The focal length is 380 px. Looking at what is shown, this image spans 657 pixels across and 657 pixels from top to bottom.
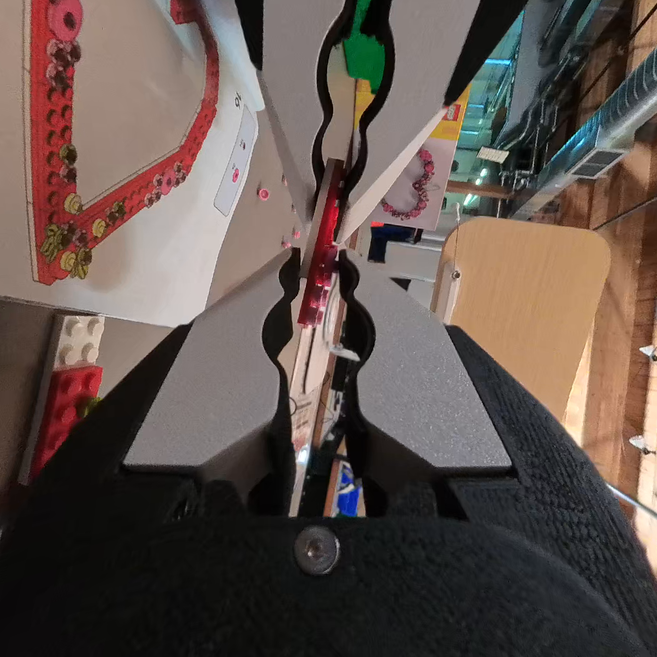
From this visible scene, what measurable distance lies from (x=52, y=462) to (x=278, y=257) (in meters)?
0.080

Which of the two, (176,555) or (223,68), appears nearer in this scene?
(176,555)

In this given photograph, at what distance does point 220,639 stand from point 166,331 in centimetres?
13.8

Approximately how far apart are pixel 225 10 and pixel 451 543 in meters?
0.194

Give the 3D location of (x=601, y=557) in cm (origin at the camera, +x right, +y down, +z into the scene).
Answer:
(3.8, 3.1, 5.8)

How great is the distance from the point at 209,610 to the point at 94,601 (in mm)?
14

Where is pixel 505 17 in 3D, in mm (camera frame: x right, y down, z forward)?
(50, -89, 99)

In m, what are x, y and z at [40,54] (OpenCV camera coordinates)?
(-0.069, -0.066, 0.082)

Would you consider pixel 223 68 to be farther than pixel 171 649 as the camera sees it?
Yes

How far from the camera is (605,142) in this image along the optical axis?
3576mm

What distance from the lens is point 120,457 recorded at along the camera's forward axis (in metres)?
0.068

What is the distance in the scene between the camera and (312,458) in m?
1.914

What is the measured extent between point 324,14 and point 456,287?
1.385ft

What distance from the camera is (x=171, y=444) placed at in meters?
0.070

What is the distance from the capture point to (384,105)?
11.5cm

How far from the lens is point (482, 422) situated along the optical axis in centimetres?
7.4

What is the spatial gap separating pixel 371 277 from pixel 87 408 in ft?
0.312

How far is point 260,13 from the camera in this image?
10.2 cm

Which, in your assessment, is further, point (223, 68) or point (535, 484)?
point (223, 68)

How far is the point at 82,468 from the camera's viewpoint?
6.6 centimetres

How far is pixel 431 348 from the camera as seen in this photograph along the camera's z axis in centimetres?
9.0
